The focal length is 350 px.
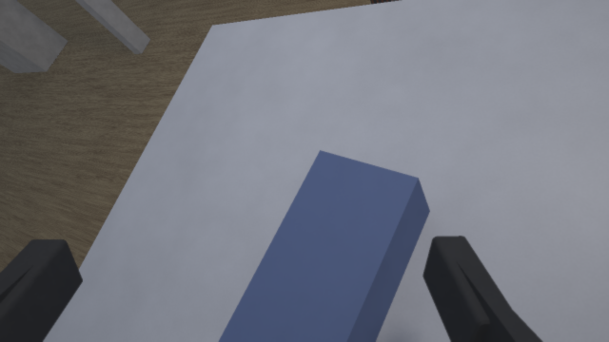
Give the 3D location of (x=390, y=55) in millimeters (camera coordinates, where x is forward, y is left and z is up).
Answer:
(208, -51, 69)

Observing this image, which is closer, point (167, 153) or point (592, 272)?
point (592, 272)

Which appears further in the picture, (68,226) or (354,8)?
(68,226)

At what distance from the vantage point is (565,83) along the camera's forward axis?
157 millimetres

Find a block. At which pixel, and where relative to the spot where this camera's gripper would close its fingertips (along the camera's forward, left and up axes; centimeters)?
[334,256], offset (3.1, -2.5, -0.7)

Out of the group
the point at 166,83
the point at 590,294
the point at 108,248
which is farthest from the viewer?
the point at 166,83

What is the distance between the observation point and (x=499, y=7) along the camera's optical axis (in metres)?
0.191

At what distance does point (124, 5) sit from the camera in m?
2.320

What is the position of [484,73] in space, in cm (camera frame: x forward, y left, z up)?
(17.6, -9.1, 4.9)

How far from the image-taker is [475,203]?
5.89 inches

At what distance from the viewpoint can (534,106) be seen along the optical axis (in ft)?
0.518

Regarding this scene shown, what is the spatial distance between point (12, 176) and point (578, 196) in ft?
7.887

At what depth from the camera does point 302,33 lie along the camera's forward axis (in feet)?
0.827

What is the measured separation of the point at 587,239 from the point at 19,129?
270.4cm

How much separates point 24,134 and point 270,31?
2.407 meters

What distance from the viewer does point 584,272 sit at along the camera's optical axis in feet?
0.406

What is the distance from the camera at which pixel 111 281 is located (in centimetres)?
21.8

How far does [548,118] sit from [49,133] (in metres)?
2.324
